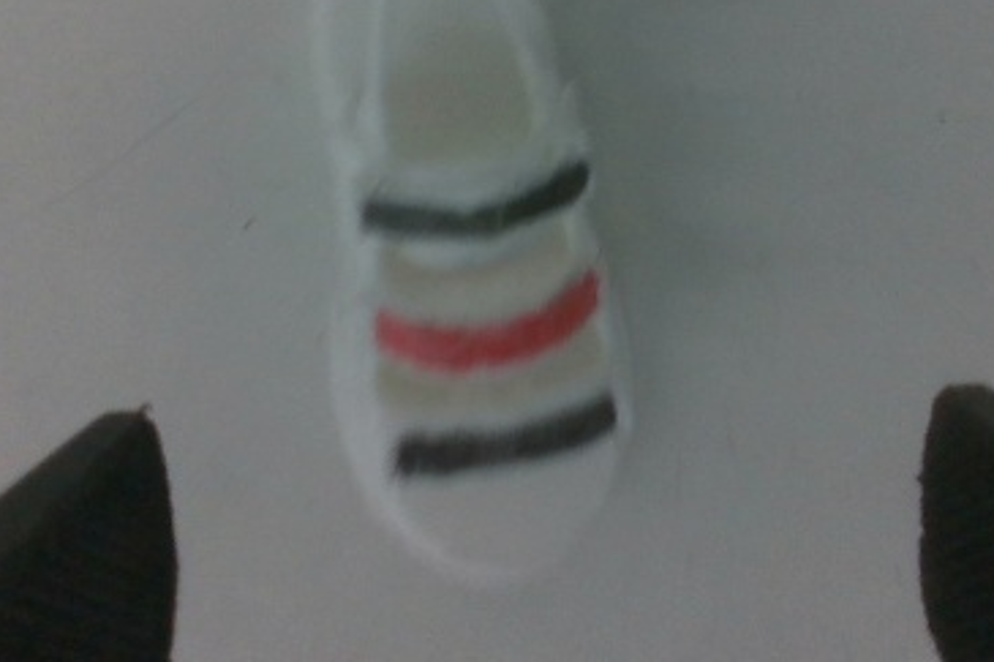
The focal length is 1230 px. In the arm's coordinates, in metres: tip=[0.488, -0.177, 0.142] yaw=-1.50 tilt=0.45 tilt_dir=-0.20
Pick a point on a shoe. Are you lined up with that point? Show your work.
Shoe: at (467, 336)
Where the gripper would land: (464, 354)
Offset right in the picture ≈ 0.000 m
Offset up in the picture ≈ 0.004 m
Picture right, in the arm's axes = (cos(yaw), sin(yaw)) = (cos(-1.50), sin(-1.50)) = (0.071, -0.997)
Picture up, in the arm's axes = (-sin(yaw), cos(yaw)) = (0.997, 0.071)
Move = offset right × picture right + offset up × picture up = 0.000 × (0.071, -0.997) + 0.004 × (0.997, 0.071) = (0.004, 0.000) m
Target = tip + move = (0.488, -0.177) + (0.004, 0.000) = (0.492, -0.177) m
Length of the move = √(0.004² + 0.000²) = 0.004 m
Lined up (within 0.02 m)? 0.004 < 0.02, so yes
